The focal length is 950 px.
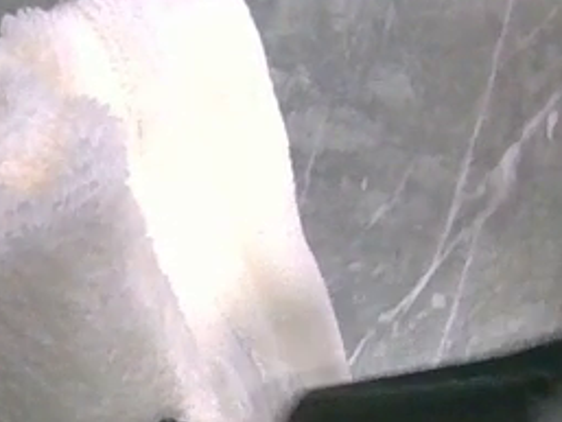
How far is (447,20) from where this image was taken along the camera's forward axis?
305mm

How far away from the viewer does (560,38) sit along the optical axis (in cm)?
36.5

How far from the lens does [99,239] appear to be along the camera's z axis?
0.124 metres

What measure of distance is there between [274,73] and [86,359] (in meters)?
0.130

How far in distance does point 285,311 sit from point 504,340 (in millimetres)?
179

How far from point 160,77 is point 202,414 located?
5.8cm

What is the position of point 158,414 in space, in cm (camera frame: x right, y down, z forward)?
(-1.8, 3.1, 14.0)

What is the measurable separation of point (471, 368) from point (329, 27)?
10.5cm

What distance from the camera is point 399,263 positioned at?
301 millimetres

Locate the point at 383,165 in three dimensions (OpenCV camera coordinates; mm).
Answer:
(27, -12, 288)

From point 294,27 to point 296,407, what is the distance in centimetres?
9.8

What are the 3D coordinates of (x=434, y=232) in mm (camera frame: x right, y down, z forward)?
(46, 8, 316)

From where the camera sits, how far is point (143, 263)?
134 mm

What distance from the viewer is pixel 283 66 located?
0.809 ft

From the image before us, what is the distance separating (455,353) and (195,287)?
0.560 feet

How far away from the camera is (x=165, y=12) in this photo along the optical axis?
0.164m

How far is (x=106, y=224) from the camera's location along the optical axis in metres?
0.125

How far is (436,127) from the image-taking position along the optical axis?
1.009 feet
